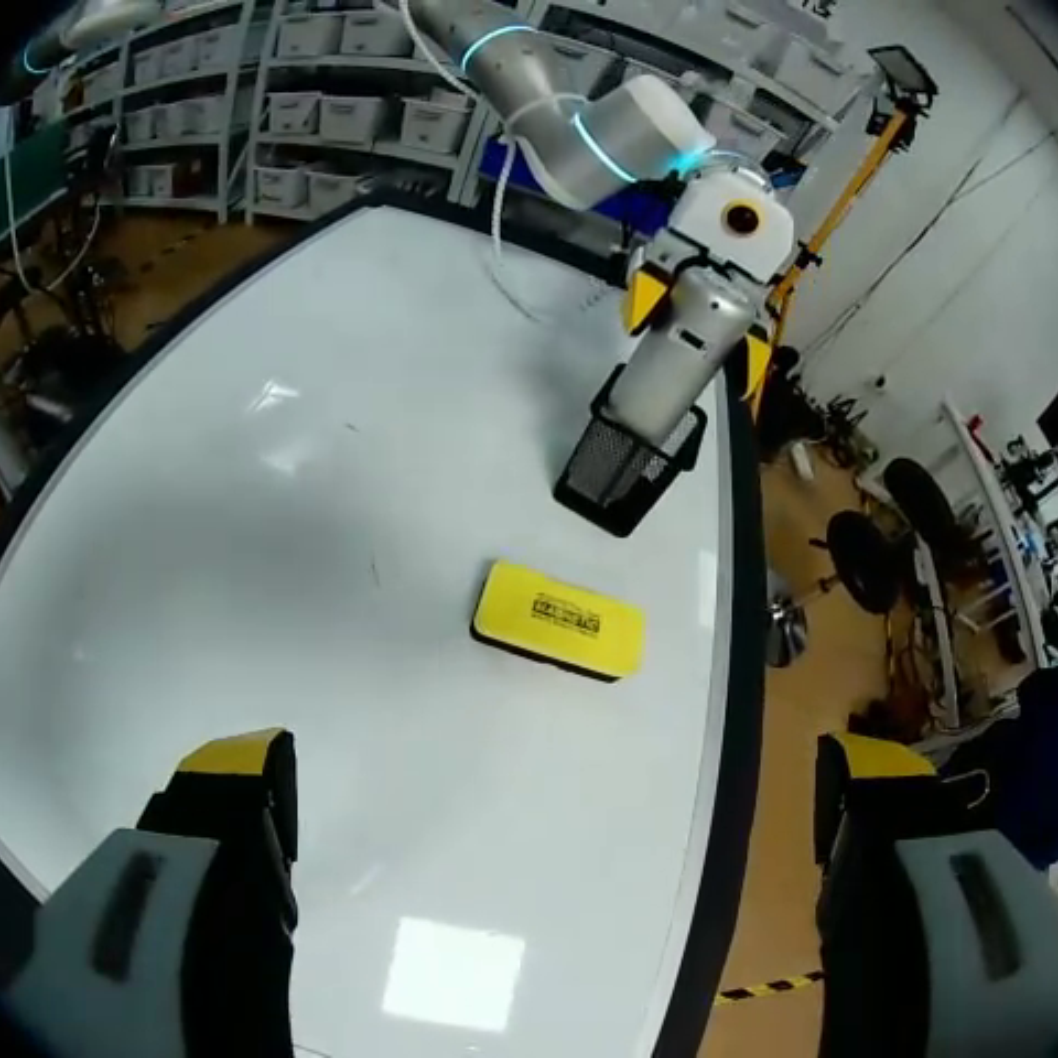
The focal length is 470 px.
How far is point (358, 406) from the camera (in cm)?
35.0
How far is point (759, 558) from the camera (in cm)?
42.7
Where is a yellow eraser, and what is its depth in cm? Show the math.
Location: (532, 616)
Opposite edges: (480, 596), (641, 650)
Size in pixels = sqrt((641 - 480)^2 + (650 - 596)^2) = 170 px
Physical size ≈ 11.1 cm
Distance from the camera = focal length * physical size / size in pixels = 470 * 11.1 / 170 = 30.7 cm
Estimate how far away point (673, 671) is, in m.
0.330
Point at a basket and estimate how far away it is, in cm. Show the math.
Location: (616, 479)
Opposite edges: (585, 432), (671, 480)
Size in pixels = sqrt((671 - 585)^2 + (480 - 432)^2) = 98 px
Physical size ≈ 6.9 cm
Distance from the camera = focal length * physical size / size in pixels = 470 * 6.9 / 98 = 33.1 cm
